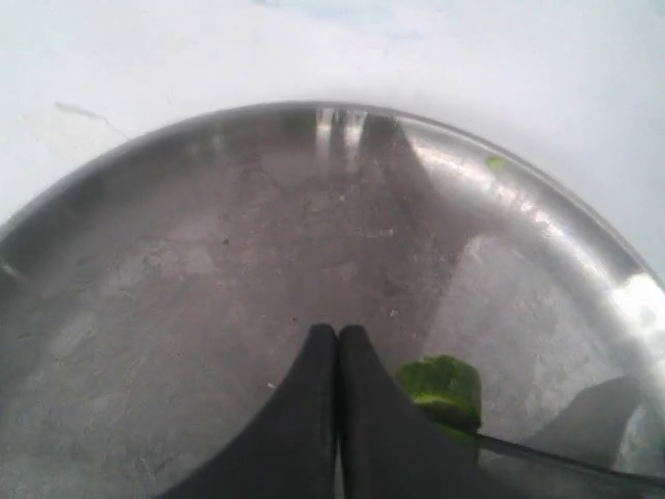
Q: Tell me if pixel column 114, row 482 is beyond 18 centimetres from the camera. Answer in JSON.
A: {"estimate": false}
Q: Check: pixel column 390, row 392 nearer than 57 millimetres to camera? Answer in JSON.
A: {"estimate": false}
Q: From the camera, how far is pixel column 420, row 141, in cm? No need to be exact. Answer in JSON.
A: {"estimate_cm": 20}
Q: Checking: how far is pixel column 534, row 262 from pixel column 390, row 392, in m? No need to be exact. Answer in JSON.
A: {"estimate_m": 0.13}
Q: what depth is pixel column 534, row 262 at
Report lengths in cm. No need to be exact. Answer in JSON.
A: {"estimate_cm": 20}
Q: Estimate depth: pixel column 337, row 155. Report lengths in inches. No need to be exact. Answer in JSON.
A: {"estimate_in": 8}
